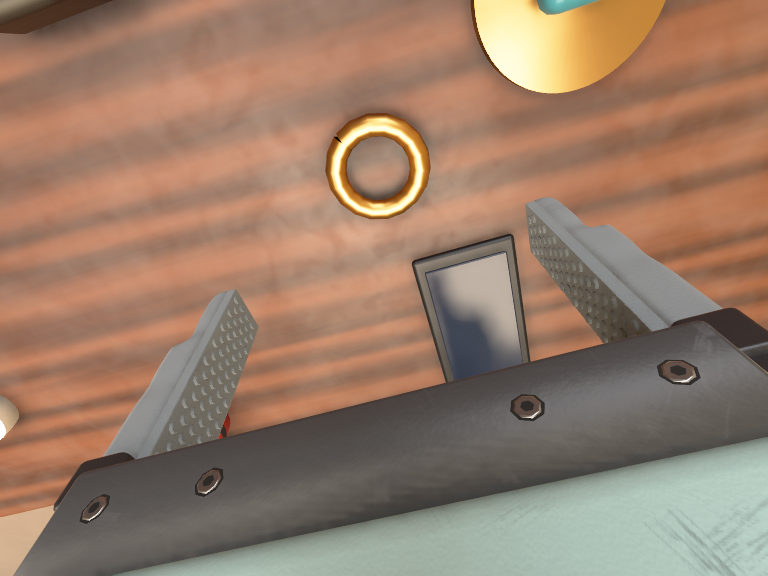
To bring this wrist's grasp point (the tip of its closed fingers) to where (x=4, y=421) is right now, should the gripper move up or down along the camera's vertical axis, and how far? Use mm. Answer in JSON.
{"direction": "down", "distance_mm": 143}

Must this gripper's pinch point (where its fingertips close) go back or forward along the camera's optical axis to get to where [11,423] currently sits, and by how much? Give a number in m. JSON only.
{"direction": "forward", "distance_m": 0.265}

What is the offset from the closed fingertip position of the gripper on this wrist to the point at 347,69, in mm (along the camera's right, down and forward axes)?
(-24, -143, 123)

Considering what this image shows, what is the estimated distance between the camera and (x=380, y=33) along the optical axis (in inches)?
10.45

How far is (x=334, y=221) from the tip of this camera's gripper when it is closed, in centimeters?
18.9

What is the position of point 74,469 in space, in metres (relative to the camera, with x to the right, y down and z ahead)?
(-0.369, 0.216, 0.477)

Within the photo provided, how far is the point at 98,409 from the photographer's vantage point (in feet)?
1.406

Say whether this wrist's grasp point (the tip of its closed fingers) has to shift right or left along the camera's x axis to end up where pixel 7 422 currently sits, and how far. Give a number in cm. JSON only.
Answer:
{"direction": "left", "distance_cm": 38.6}

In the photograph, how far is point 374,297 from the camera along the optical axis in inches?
14.57

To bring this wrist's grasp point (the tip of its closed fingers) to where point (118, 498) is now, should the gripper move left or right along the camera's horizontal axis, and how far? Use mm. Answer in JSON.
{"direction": "left", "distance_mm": 43}

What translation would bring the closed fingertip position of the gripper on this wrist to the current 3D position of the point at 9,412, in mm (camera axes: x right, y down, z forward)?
(-386, 136, 261)

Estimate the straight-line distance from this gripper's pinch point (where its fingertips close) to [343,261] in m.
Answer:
0.201

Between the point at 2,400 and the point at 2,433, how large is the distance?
3.4 cm

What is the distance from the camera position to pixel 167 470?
6.8cm

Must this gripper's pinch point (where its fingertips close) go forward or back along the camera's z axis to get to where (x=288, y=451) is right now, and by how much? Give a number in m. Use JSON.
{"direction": "back", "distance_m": 0.089}

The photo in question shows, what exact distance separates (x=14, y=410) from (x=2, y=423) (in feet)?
0.055

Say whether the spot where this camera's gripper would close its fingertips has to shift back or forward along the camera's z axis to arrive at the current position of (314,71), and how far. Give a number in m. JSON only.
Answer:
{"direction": "forward", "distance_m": 0.123}

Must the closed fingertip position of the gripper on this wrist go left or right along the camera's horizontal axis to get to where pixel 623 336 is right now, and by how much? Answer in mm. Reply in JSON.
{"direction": "right", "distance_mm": 55}

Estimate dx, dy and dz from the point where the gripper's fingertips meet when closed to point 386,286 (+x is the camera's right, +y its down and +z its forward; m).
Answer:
(0.003, 0.006, 0.212)

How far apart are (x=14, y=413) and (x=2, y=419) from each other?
0.047 ft
